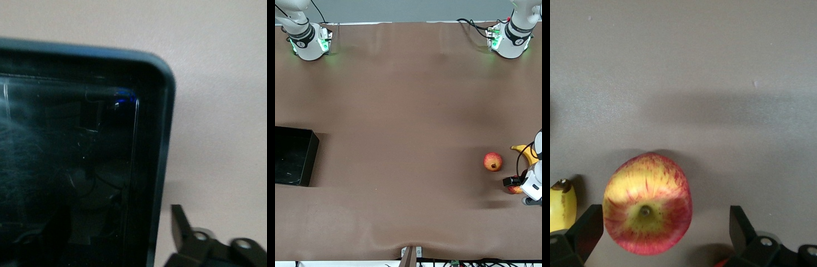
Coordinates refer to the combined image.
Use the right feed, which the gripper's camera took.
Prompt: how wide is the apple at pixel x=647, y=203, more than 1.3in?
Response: yes

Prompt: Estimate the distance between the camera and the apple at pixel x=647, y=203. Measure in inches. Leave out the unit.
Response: 6.0

